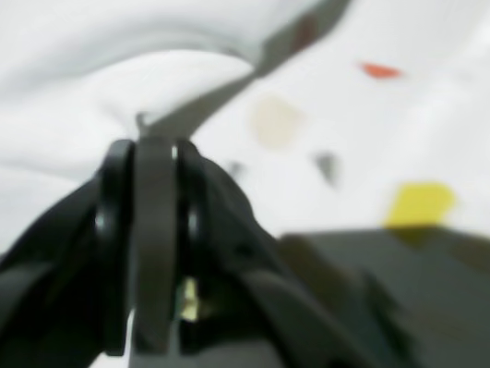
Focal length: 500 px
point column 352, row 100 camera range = 0.101 m
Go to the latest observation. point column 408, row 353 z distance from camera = 0.093 m
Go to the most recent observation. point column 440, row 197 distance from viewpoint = 0.093 m
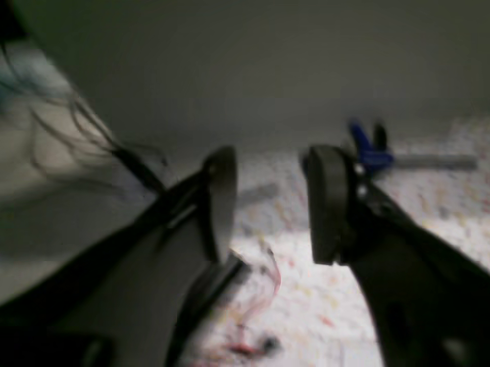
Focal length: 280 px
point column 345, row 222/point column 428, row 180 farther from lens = Point column 428, row 180
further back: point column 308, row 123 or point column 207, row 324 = Point column 308, row 123
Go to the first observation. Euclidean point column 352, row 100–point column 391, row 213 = 0.023 m
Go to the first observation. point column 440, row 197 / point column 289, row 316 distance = 0.037 m
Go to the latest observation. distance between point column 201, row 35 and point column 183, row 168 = 0.245 m
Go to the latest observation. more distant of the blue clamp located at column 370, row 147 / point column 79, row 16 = The blue clamp located at column 370, row 147
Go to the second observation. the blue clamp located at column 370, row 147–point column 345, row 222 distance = 0.436 m
